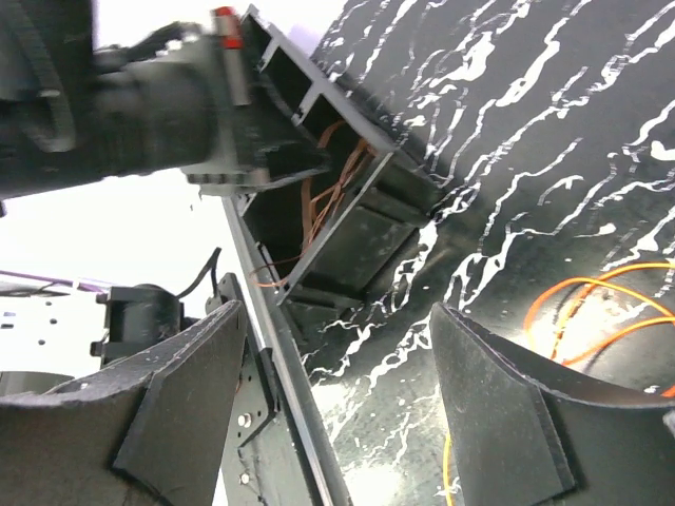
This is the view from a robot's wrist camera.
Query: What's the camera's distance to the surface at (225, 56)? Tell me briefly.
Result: Roughly 214 mm from the viewpoint.
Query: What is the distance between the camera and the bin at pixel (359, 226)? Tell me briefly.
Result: Maybe 285 mm.
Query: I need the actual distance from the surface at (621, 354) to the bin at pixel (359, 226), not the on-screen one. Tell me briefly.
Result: Estimated: 168 mm.
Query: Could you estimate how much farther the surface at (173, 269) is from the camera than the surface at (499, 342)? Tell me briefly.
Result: Roughly 573 mm farther from the camera.
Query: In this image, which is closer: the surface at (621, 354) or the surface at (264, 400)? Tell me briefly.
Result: The nearer one is the surface at (621, 354).
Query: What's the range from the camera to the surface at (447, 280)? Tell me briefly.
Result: 296 mm or so.
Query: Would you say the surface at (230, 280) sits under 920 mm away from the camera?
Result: Yes
